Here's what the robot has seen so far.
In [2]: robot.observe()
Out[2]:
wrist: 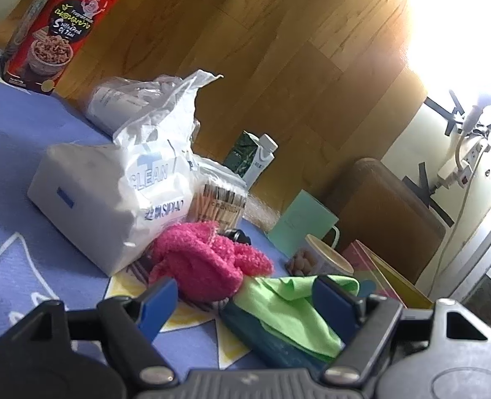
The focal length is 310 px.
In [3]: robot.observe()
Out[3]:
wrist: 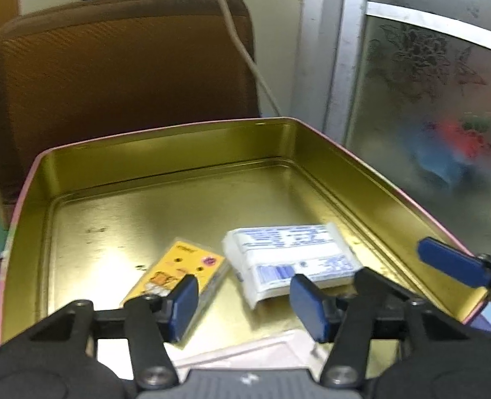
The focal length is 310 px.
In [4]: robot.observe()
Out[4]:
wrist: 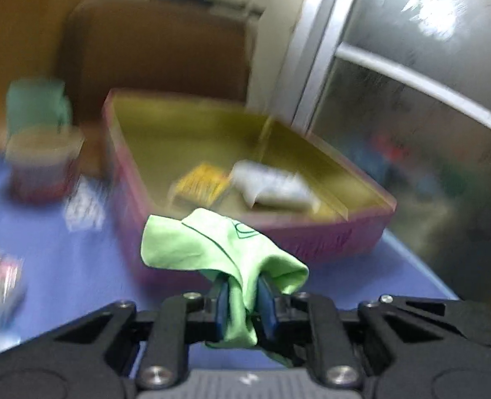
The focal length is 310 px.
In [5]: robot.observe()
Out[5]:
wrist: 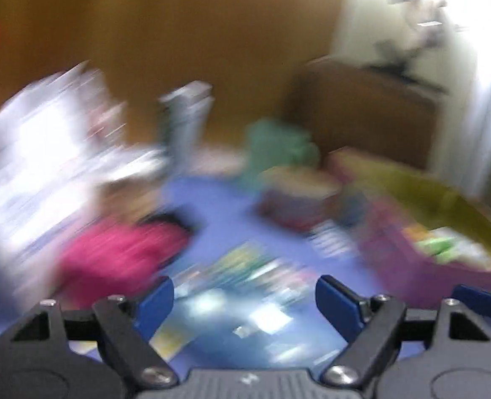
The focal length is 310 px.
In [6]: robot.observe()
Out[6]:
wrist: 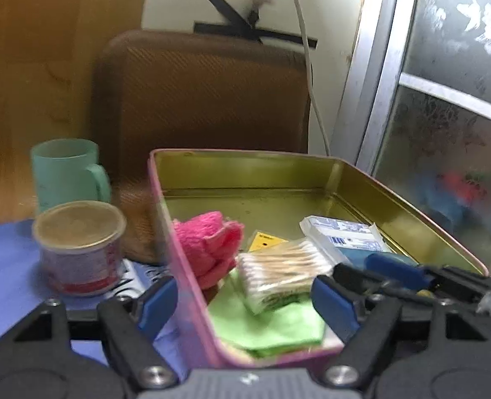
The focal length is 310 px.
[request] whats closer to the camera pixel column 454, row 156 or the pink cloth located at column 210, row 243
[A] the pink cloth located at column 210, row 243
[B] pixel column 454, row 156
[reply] [A]
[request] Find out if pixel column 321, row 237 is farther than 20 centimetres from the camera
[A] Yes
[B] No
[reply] [A]
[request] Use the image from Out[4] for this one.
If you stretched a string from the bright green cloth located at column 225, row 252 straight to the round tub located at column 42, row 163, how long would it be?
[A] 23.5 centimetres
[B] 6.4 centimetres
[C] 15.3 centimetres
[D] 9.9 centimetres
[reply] [A]
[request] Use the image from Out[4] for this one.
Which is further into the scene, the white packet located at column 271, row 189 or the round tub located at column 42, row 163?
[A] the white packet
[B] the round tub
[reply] [A]
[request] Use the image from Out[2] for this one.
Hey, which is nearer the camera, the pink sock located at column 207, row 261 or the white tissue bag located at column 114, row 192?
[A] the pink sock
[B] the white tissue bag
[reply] [B]
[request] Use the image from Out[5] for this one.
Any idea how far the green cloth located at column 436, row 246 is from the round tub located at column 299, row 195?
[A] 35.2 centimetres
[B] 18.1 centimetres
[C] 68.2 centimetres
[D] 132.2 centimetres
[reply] [B]
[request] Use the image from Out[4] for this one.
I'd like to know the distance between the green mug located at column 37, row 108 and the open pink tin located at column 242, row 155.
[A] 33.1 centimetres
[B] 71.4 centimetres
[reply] [A]
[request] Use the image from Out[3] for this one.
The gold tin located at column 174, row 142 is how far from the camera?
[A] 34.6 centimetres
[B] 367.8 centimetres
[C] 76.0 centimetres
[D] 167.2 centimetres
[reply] [A]
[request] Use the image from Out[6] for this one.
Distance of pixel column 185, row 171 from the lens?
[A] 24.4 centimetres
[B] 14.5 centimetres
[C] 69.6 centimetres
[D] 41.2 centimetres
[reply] [D]
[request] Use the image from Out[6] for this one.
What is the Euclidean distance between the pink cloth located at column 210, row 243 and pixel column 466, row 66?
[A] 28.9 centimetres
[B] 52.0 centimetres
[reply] [B]
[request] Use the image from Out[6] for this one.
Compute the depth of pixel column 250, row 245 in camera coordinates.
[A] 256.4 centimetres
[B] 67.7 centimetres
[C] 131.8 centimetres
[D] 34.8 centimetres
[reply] [D]
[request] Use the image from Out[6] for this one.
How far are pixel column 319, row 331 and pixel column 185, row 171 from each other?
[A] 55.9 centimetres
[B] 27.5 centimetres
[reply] [B]
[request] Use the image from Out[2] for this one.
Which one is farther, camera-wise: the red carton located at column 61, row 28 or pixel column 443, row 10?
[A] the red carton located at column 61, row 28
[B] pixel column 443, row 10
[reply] [B]
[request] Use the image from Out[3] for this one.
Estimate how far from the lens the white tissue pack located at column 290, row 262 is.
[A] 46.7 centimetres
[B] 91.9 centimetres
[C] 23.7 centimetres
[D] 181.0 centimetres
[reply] [C]
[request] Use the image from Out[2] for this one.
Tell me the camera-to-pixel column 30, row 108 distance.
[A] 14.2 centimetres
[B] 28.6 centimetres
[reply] [B]
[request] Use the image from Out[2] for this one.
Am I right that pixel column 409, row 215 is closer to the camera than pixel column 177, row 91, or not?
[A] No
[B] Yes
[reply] [A]
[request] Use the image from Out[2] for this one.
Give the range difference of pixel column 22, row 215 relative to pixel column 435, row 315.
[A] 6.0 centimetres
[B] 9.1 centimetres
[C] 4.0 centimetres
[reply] [B]
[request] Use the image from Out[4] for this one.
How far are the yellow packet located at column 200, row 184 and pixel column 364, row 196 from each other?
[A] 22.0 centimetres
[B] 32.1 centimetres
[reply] [A]
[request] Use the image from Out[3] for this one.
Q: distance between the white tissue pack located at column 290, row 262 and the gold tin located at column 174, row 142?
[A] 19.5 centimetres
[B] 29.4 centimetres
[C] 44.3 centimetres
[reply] [A]
